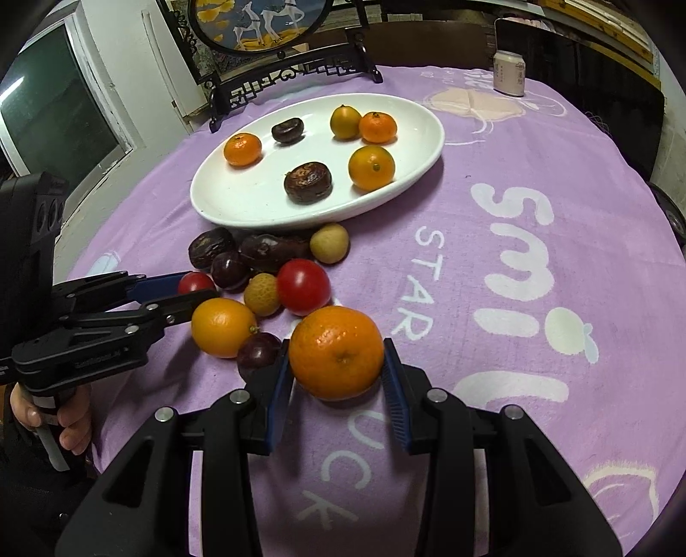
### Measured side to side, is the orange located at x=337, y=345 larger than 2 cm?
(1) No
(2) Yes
(2) Yes

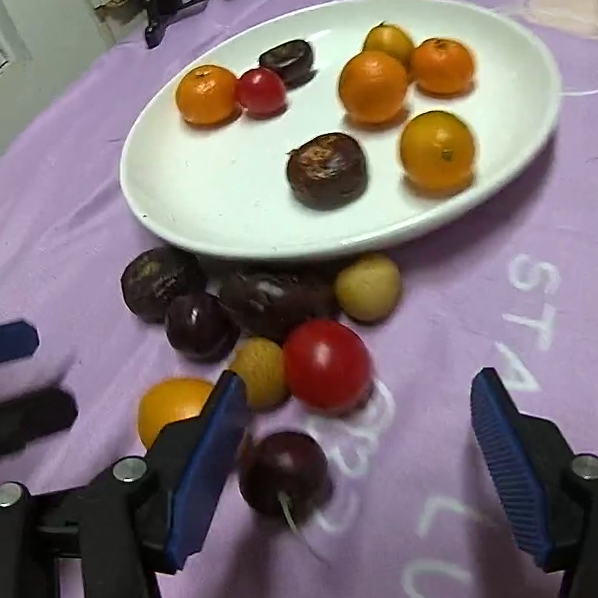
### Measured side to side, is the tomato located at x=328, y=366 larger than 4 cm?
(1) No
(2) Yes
(1) No

